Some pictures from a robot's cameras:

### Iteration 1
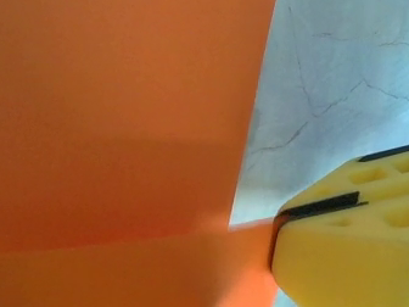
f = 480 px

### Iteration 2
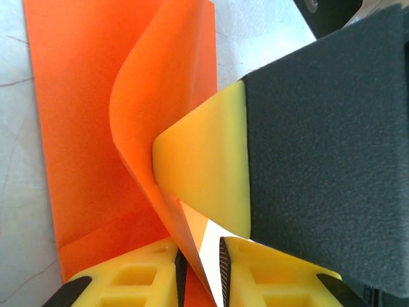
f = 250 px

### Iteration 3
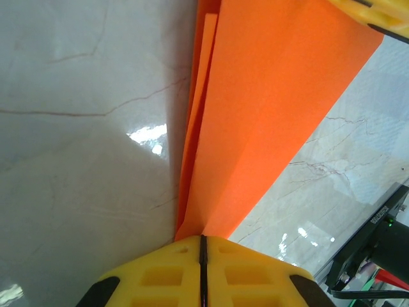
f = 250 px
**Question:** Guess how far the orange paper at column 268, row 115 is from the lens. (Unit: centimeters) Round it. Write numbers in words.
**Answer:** eight centimetres

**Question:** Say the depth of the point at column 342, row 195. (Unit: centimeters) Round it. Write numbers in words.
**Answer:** nineteen centimetres

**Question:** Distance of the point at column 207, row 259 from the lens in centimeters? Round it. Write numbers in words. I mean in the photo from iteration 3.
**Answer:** seven centimetres

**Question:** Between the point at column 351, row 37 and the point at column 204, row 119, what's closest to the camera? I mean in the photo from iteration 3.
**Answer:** the point at column 204, row 119

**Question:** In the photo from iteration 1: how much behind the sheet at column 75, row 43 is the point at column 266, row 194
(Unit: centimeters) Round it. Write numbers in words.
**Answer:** six centimetres

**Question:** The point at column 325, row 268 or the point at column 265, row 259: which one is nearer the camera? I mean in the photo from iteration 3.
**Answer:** the point at column 265, row 259

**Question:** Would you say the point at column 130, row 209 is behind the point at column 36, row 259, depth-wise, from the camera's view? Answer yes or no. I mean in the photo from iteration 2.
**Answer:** yes

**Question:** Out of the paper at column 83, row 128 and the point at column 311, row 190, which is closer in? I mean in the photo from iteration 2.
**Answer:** the point at column 311, row 190

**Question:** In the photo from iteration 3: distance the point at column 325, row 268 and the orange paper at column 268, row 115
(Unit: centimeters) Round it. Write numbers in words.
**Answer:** twenty-five centimetres

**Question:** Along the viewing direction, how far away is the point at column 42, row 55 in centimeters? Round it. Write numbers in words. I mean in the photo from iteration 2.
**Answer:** seven centimetres

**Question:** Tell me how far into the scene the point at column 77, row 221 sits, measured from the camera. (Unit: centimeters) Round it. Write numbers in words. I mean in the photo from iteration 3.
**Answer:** six centimetres

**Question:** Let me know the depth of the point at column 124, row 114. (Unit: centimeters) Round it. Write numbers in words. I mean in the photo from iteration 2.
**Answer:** eight centimetres

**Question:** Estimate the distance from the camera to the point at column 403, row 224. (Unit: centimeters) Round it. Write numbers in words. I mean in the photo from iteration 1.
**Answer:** ten centimetres

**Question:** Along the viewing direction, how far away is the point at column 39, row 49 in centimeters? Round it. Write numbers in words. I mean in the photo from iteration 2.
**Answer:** seven centimetres

